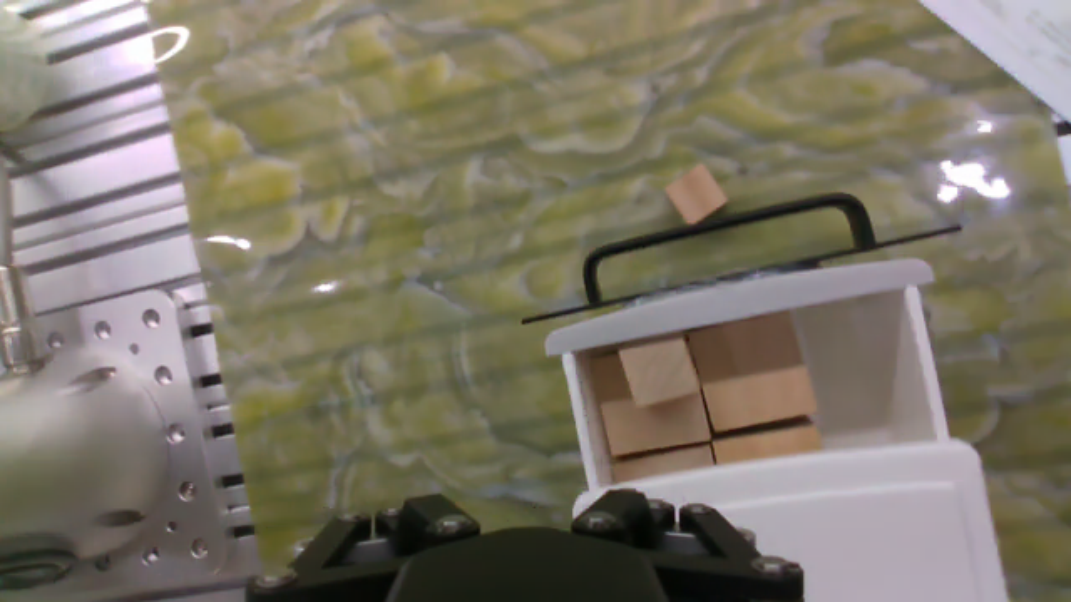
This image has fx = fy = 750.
> To give the black handle more sideways clearance from the block at pixel x=656, y=360, which way should the black handle be slid in the image, left or right?
Right
> Making a two-panel strip of the black handle and the block at pixel x=656, y=360 arranged as they are in the photo, which panel goes on the right, the block at pixel x=656, y=360 or the black handle?
The black handle
> Cropping slivers off the image's upper edge, which object is lost sooner, the block at pixel x=656, y=360 or the black handle?
The black handle
